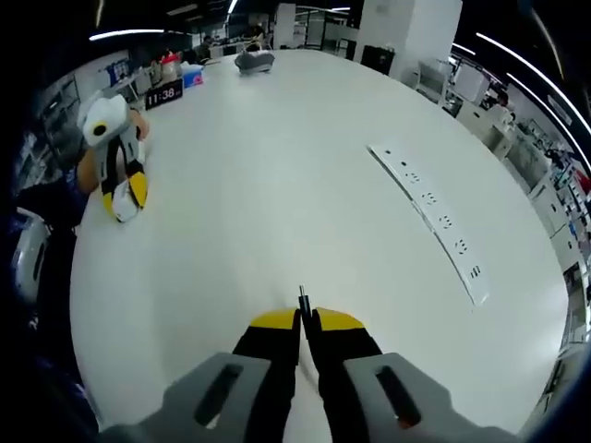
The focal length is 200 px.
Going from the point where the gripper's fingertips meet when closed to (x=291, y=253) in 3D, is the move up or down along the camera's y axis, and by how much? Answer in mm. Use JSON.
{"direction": "up", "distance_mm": 26}

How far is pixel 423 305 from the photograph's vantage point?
0.166m

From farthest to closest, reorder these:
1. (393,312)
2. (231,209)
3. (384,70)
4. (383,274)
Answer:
(384,70) > (231,209) > (383,274) > (393,312)

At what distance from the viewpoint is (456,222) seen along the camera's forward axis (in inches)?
9.11

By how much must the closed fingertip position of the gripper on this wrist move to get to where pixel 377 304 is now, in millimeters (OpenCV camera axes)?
(57, 22, 40)

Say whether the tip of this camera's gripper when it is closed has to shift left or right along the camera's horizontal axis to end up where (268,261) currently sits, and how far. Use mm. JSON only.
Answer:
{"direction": "left", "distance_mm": 48}

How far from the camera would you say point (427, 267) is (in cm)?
19.1

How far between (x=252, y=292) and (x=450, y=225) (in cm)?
27.3

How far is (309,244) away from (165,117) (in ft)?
1.733

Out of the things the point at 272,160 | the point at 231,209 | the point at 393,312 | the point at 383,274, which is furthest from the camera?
the point at 272,160

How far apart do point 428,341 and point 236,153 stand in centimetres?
35.1

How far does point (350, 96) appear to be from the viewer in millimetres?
458

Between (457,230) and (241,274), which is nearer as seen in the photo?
(241,274)

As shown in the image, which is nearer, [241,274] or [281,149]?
[241,274]

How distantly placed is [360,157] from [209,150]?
24.7 centimetres

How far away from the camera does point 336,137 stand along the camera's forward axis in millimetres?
314

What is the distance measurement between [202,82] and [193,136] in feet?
1.591

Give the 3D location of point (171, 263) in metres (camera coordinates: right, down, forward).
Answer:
(-0.146, 0.043, 0.172)

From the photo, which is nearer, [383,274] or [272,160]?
[383,274]

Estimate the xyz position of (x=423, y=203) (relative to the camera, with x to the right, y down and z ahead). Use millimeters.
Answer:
(169, -30, 244)

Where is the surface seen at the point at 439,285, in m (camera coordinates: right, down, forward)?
(0.154, 0.071, 0.179)

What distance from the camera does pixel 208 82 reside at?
0.543 m

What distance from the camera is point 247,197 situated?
228 millimetres

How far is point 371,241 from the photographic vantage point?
20.6 centimetres

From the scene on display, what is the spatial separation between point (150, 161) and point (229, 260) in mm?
279

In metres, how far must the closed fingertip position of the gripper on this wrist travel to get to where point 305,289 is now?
0.047

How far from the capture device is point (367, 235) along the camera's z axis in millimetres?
209
